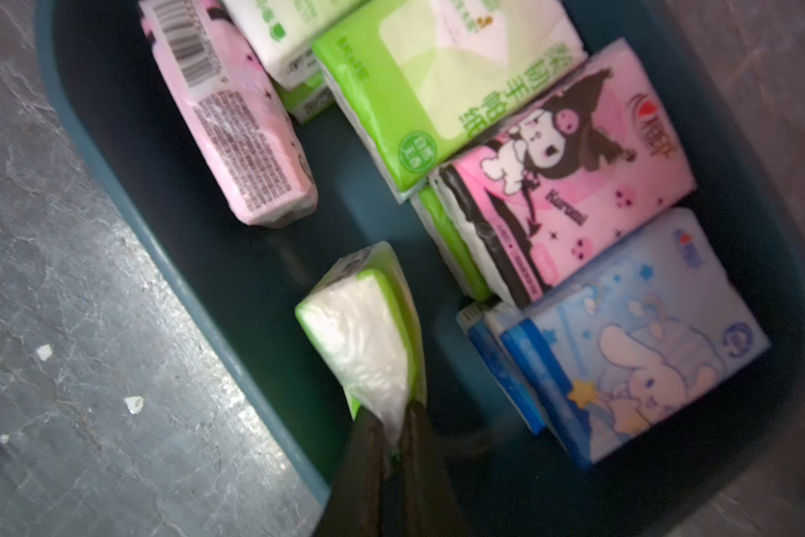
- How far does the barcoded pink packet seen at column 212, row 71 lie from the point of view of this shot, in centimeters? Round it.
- About 10 cm.
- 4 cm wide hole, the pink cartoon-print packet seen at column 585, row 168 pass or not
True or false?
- False.
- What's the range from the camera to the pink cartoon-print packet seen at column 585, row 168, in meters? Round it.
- About 0.11 m.
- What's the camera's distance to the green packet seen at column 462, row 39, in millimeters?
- About 103 mm.
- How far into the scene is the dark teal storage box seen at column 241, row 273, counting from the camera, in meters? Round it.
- About 0.12 m.
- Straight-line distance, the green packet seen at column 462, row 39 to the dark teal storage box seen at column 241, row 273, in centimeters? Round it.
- About 11 cm.
